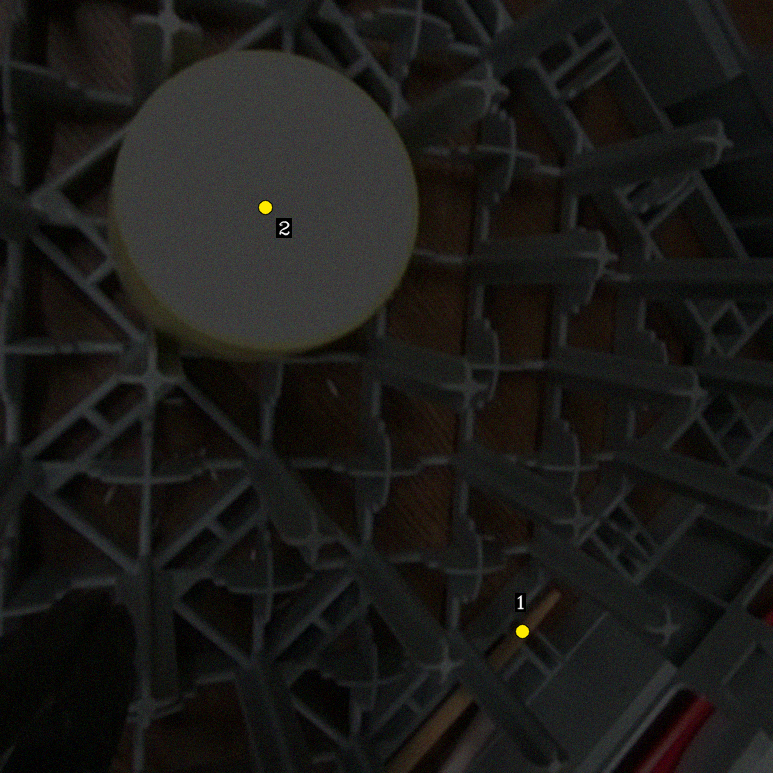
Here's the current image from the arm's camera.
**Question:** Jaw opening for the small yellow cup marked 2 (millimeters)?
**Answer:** about 56mm

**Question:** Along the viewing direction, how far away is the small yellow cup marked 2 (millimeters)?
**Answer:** about 135mm

